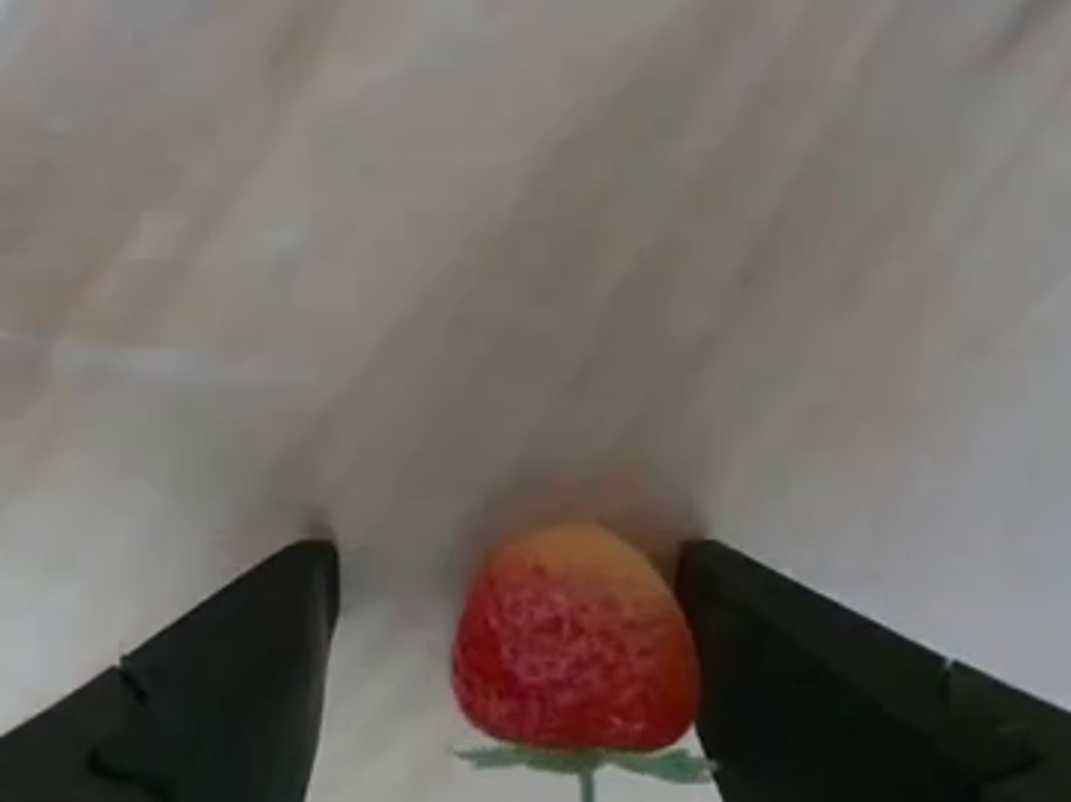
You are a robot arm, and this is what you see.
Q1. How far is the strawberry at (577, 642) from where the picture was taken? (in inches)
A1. Roughly 3.6 inches.

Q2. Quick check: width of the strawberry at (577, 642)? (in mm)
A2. Looks like 23 millimeters.

